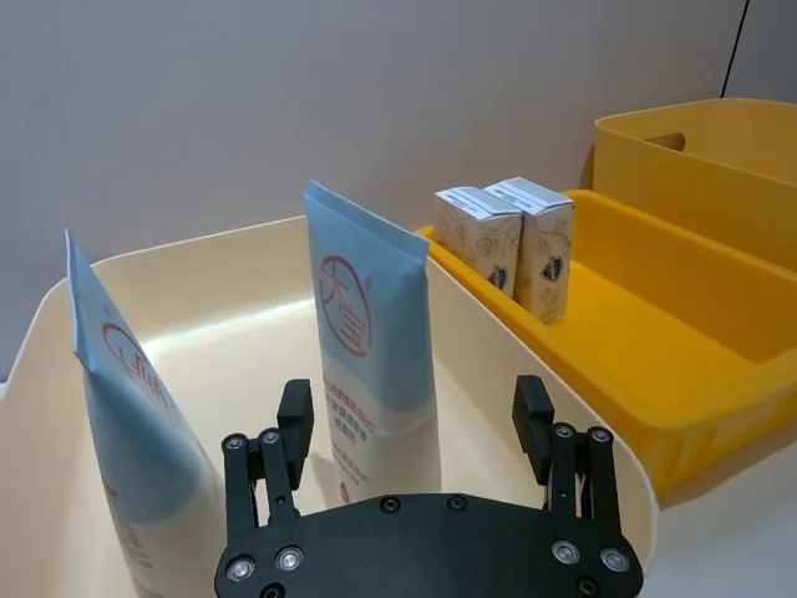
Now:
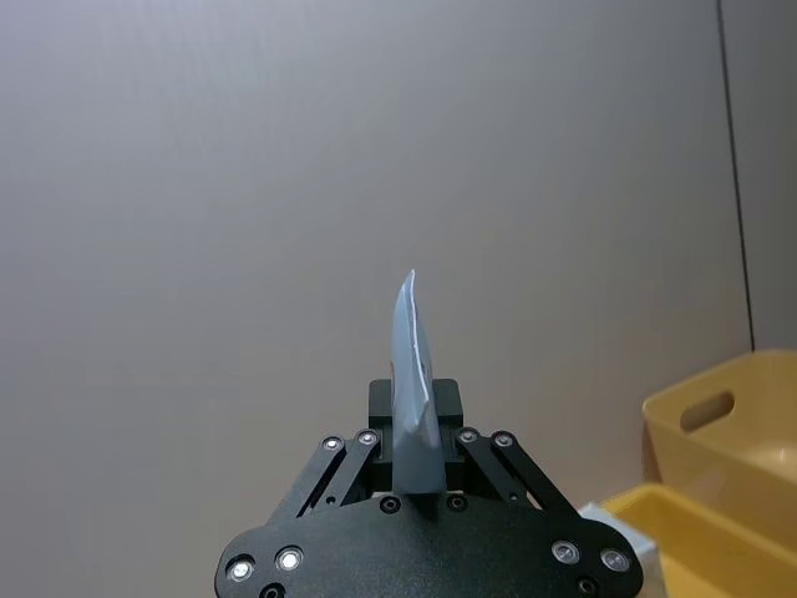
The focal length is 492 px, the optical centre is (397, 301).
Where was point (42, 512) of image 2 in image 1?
out of view
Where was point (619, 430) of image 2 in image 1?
[565, 145]
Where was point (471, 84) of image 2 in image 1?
out of view
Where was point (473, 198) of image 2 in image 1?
out of view
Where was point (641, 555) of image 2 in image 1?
[558, 205]
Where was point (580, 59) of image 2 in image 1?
out of view
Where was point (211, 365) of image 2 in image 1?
out of view
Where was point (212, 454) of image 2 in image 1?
[107, 31]
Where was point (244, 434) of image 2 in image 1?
[148, 17]
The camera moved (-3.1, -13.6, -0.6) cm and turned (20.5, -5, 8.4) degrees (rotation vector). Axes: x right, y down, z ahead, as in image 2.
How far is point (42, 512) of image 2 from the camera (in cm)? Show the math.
In image 1: out of view, so can't triangulate
Depth ≈ 32.4 cm
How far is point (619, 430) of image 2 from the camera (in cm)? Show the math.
In image 1: (565, 145)
Lens distortion: small
Corrected for the turn = (565, 145) rotated by (-20.5, 5, -8.4) degrees = (592, 298)
Parallax in y = 298 − 430 = -132 px
Pixels from centre = 298 − 301 = -3 px
Depth = (focal length × move down − pixels from centre × move ahead) ÷ parallax = (492 × (-13.6) − (-3) × (-0.6)) ÷ (-132) = (-6691.2 − 1.8) ÷ (-132) = -6693 ÷ (-132) = 50.7 cm
